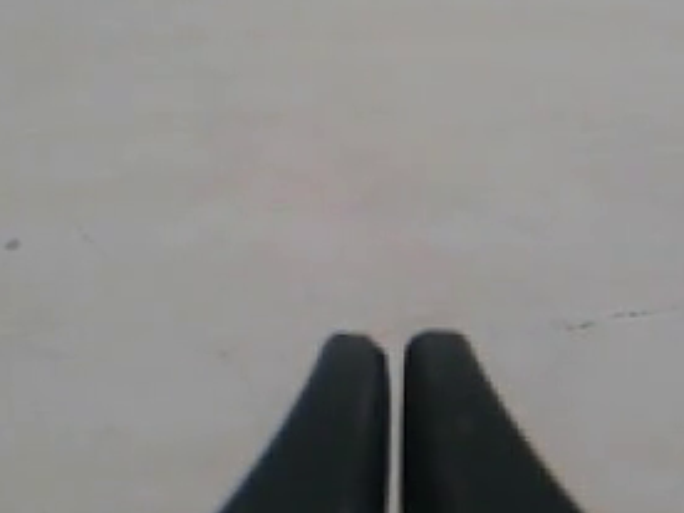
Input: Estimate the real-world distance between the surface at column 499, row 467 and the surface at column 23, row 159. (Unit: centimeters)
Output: 35.8 cm.
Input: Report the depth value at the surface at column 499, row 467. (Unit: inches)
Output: 3.6 in.
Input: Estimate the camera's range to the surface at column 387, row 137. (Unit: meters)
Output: 0.417 m.
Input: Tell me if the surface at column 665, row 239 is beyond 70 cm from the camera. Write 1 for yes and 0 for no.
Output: 0
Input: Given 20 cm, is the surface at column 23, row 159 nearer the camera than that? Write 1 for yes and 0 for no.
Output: 0
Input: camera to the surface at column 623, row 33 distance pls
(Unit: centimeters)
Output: 44.9 cm.
